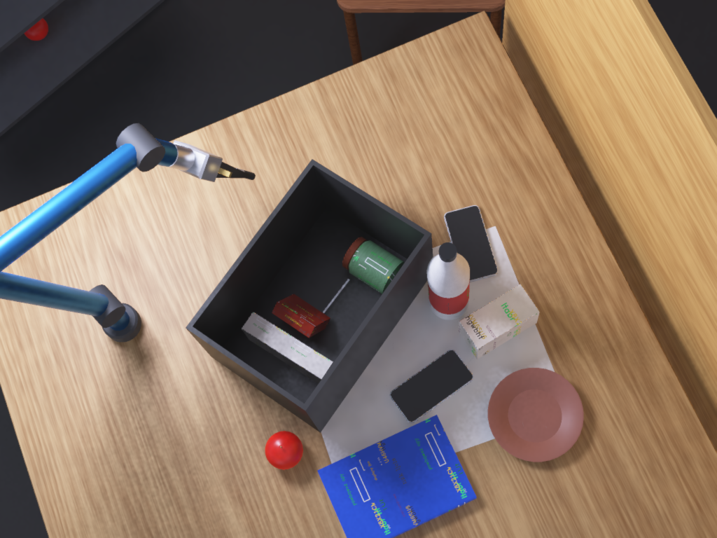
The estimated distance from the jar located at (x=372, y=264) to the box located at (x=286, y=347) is 0.23 m.
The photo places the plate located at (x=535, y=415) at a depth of 2.10 m.
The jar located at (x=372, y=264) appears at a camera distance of 2.14 m.
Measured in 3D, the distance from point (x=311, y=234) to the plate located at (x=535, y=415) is 0.56 m.
